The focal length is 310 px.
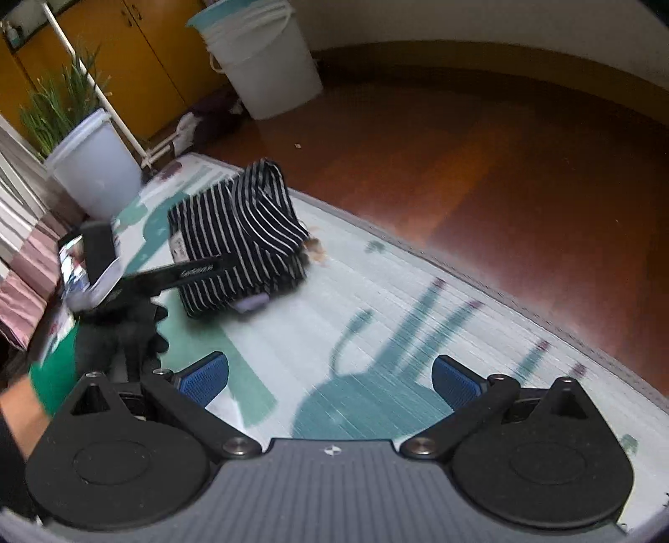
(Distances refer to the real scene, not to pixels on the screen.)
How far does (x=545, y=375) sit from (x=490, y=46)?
2.666 ft

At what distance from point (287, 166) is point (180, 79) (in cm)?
108.1

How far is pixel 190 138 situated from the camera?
38.78 inches

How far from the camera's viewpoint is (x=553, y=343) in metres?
0.204

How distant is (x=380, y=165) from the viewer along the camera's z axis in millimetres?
445

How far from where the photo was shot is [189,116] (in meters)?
1.007

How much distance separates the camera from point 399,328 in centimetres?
27.3

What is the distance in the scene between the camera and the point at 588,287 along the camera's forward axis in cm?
21.4

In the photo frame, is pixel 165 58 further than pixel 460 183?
Yes

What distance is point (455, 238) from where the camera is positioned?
0.309 metres

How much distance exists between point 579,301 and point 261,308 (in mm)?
333

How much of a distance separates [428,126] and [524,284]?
1.173 feet

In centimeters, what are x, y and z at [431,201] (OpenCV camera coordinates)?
(12.8, -10.0, 35.7)

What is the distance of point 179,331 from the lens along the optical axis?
0.380 meters

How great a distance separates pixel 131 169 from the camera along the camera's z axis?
0.949 m

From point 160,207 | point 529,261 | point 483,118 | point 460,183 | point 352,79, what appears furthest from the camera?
point 352,79

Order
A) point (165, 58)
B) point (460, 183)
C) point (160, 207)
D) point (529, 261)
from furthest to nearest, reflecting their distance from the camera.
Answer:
point (165, 58) > point (160, 207) > point (460, 183) > point (529, 261)

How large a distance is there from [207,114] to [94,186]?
50.8cm

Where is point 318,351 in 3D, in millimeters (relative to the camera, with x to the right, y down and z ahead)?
(-8, 66, 289)

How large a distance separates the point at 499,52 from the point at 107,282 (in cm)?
91.9

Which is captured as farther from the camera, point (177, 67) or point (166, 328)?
point (177, 67)

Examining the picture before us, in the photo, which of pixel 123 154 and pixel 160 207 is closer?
pixel 160 207

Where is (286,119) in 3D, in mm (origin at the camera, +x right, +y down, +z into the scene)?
(-113, -444, 757)
